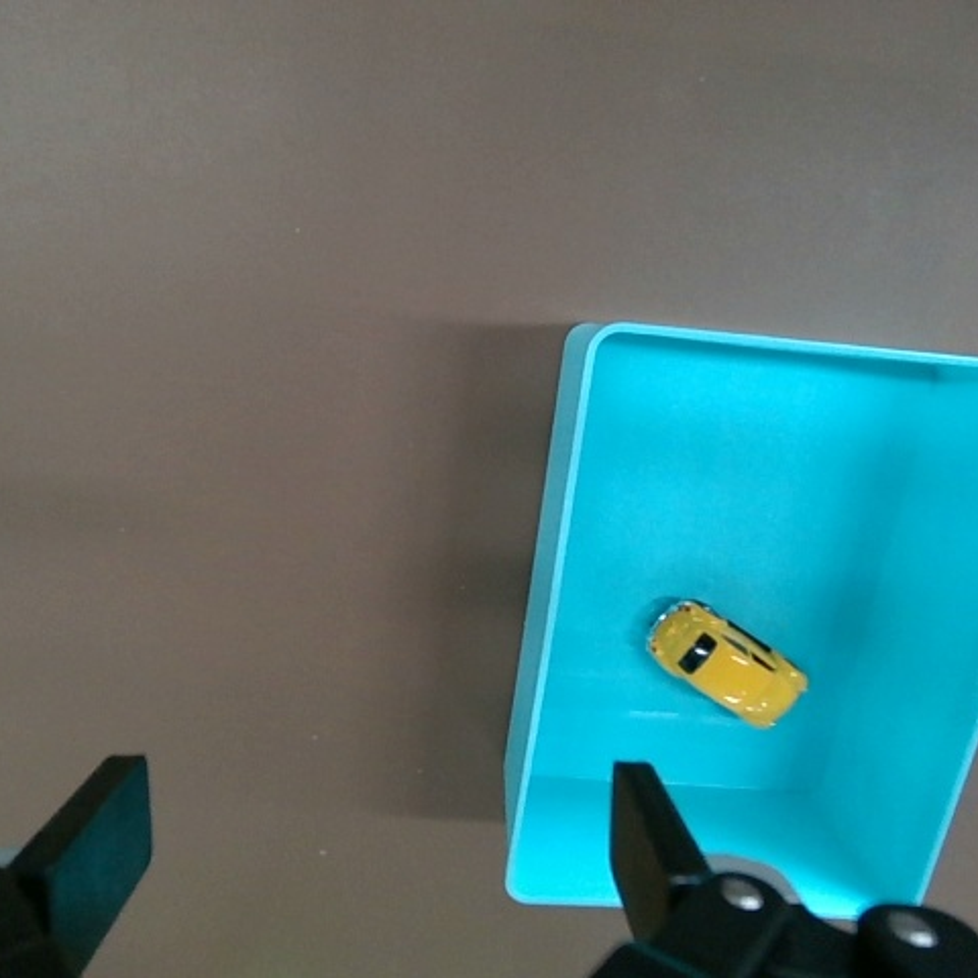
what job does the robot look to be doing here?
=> It looks like a pick-and-place task with a toy car and a bin.
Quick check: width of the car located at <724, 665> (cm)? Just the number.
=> 4.4
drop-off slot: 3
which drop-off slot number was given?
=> Slot 3
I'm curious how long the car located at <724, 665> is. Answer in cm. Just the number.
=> 10.0
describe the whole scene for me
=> A bright blue rectangular bin sits on a plain brown-grey surface, with a small yellow toy car inside it. Two black gripper fingers come in from the bottom edge of the photo. The rest of the surface is mostly empty.
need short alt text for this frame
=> Yellow toy car in a blue bin, seen from a gripper camera
